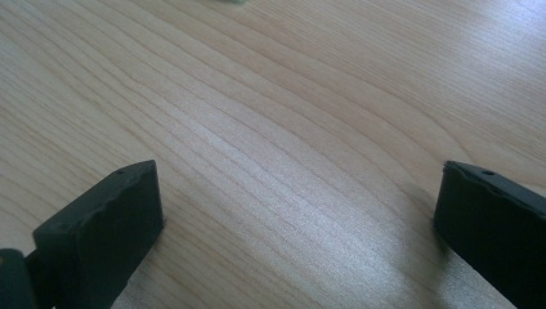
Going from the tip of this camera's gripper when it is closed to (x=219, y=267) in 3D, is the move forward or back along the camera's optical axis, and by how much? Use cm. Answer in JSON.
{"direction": "back", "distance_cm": 2.1}

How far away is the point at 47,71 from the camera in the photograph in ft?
0.416

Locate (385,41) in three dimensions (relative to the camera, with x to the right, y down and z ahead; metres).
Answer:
(0.055, -0.054, 0.135)

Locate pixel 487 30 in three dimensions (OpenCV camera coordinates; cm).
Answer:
(10.7, -6.2, 13.8)

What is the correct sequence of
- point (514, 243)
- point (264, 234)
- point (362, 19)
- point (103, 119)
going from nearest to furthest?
point (514, 243)
point (264, 234)
point (103, 119)
point (362, 19)

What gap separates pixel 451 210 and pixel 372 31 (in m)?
0.097

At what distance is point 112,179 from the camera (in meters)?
0.069

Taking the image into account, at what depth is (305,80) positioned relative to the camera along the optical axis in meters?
0.124

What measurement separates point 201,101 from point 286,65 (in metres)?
0.042

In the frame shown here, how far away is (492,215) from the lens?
6.6 centimetres

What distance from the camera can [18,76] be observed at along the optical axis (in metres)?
0.125

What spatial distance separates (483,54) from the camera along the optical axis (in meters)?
0.131

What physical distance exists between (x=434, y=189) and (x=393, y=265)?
3.3cm

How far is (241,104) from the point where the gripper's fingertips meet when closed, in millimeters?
36

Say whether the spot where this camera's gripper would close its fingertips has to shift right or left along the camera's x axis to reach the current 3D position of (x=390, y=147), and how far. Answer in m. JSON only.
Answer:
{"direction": "right", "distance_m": 0.038}

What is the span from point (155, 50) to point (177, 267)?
0.098 meters

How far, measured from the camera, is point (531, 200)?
6.0 cm

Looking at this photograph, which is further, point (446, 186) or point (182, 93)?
point (182, 93)

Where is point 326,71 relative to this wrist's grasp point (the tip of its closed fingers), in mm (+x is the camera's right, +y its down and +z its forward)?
(16, -44, 14)

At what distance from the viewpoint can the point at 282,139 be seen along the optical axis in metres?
0.111

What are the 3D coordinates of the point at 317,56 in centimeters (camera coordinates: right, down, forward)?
(2.1, -4.6, 13.1)

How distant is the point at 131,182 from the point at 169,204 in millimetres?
34

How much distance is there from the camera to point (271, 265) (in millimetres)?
91

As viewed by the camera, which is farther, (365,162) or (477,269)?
(365,162)

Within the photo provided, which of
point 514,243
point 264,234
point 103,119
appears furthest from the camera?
point 103,119

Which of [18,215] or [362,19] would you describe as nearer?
[18,215]

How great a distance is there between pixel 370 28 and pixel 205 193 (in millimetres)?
112
